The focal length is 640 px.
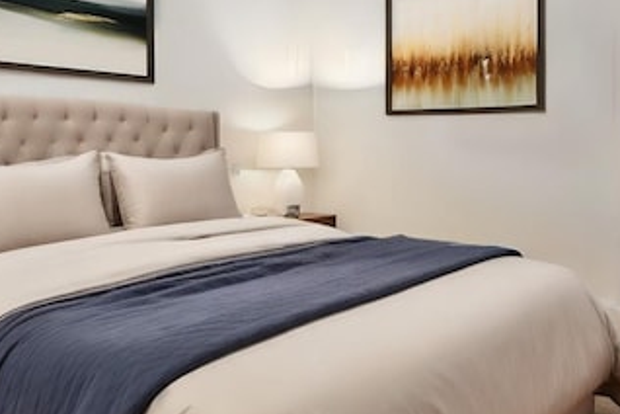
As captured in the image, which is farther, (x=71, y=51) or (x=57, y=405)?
(x=71, y=51)

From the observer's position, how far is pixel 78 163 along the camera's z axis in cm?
279

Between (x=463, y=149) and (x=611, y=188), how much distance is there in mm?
875

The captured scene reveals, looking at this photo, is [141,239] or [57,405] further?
[141,239]

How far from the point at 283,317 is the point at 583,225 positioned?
2.91 m

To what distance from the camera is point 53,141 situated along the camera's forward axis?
3106 millimetres

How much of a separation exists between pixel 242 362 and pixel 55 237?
4.93 feet

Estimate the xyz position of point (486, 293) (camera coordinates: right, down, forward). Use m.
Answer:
(0.50, 0.25, 1.96)

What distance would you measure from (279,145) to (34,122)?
5.70 feet

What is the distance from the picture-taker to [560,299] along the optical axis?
2.14 metres

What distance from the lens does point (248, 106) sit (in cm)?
443

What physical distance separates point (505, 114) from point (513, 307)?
2447 millimetres

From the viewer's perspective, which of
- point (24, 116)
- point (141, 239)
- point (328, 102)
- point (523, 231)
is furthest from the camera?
point (328, 102)

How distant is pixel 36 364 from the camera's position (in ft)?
4.52

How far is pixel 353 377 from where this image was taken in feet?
4.32

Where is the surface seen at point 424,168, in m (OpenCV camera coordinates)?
(0.76, -0.27, 4.45)

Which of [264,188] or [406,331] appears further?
[264,188]

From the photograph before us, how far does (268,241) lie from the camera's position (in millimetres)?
2593

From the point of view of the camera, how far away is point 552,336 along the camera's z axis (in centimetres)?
199

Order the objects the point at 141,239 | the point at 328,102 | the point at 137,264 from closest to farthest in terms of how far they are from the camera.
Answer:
the point at 137,264, the point at 141,239, the point at 328,102

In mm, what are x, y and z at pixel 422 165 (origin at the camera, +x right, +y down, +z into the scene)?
(748, -299, 4460)

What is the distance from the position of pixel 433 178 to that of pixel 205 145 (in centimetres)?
156

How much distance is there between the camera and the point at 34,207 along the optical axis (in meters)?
2.45
